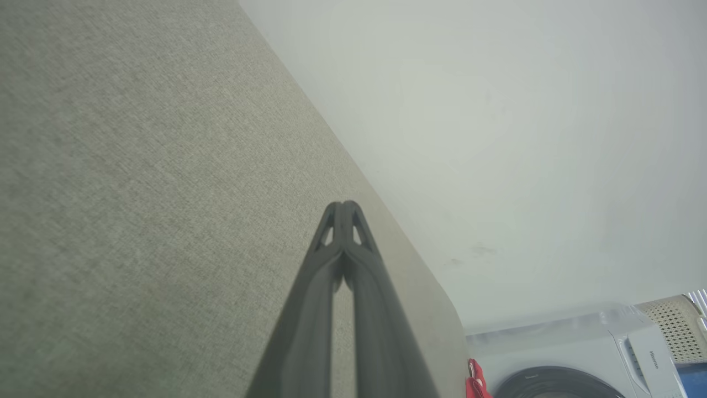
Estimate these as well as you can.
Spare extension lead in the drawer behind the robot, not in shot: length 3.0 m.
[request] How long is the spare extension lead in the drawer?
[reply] The spare extension lead is 3.0 m long.
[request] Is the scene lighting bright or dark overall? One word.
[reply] Bright
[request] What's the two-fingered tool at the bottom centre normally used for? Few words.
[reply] gripping and picking up objects
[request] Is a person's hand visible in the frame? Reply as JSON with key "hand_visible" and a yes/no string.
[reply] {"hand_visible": "no"}
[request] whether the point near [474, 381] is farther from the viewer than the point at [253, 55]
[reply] yes
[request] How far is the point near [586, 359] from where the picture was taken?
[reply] 0.913 m
